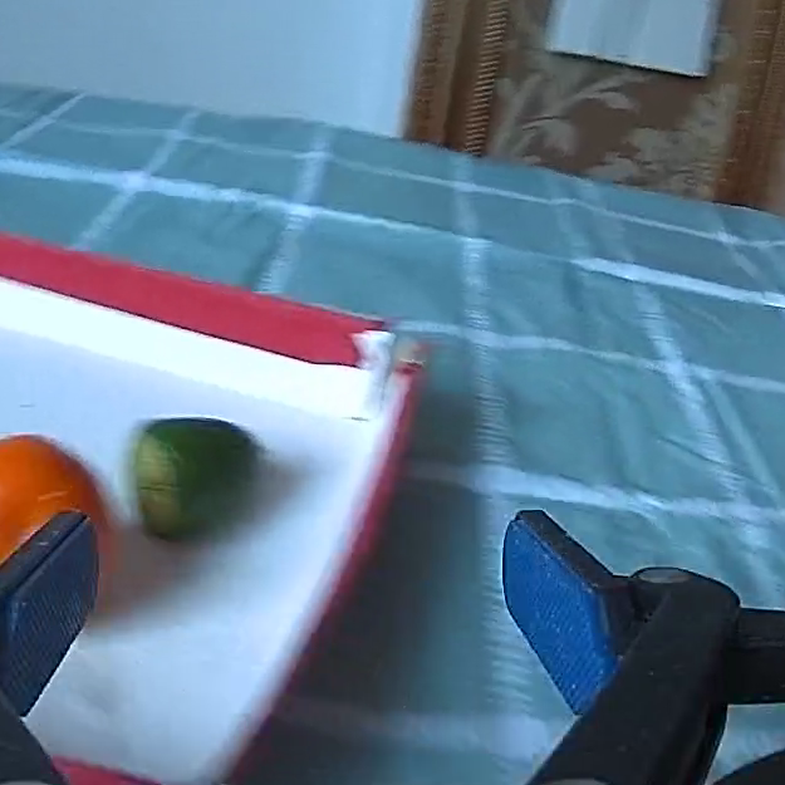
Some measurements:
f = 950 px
Sweeping a sheet leftward across the whole view, which ends up covered first: the green fruit at pixel 189,467 or the white wall switch?
Answer: the white wall switch
Which direction would be a mistaken instruction for sliding from the green fruit at pixel 189,467 over to the white wall switch in this image, right or left?
Answer: left
With focus locked on the green fruit at pixel 189,467, does the white wall switch sit behind the focus or in front of the focus?
Answer: behind the focus
If the camera may only move in a straight line, which of the white wall switch or the green fruit at pixel 189,467 is the longer trip to bump?
Answer: the white wall switch
